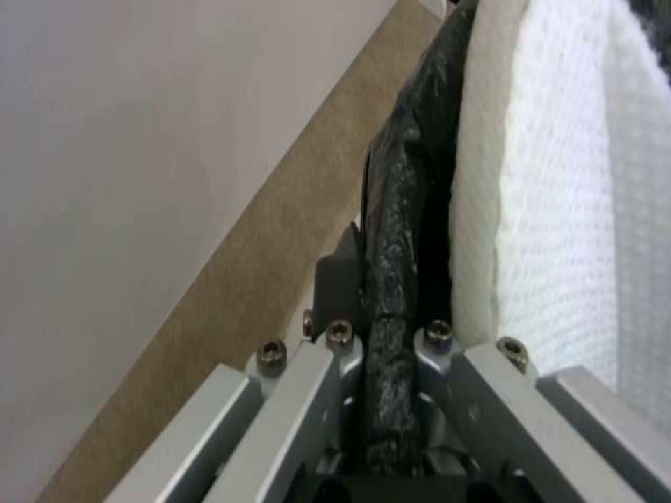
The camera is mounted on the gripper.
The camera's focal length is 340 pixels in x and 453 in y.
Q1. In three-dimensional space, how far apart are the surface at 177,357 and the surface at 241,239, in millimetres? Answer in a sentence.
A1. As the crow flies, the surface at 177,357 to the surface at 241,239 is 171 millimetres.

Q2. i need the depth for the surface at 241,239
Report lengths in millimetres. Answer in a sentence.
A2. From the lens, the surface at 241,239 is about 580 millimetres away.

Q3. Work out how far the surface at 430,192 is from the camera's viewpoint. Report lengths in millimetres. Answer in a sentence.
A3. The distance from the camera to the surface at 430,192 is 127 millimetres.

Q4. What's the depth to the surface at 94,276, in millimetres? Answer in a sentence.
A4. The surface at 94,276 is at a depth of 376 millimetres.

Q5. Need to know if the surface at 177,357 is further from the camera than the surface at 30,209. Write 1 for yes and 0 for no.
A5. 1

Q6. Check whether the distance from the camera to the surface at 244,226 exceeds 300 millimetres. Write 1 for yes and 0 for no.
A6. 1

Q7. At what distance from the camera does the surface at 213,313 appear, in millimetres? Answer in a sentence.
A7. From where the picture was taken, the surface at 213,313 is about 521 millimetres away.

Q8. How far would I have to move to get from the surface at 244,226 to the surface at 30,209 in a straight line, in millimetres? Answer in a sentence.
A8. The distance separating the surface at 244,226 and the surface at 30,209 is roughly 313 millimetres.

